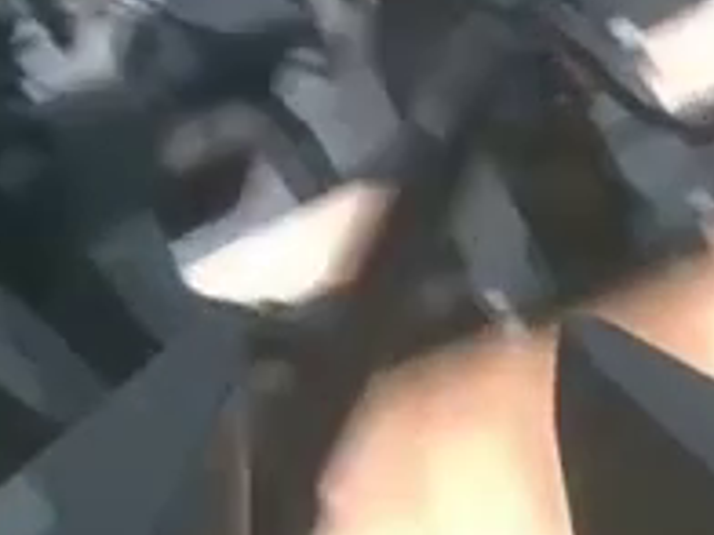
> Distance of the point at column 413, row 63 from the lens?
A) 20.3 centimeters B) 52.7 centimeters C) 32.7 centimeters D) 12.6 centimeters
B)
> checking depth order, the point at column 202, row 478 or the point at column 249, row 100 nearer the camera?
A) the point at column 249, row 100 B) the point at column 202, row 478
B)
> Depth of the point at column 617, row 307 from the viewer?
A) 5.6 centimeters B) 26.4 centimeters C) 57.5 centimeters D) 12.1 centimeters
C)
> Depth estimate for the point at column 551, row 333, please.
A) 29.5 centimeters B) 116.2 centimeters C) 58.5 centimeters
C)
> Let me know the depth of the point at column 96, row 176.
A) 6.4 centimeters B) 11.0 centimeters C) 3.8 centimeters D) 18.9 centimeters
D)
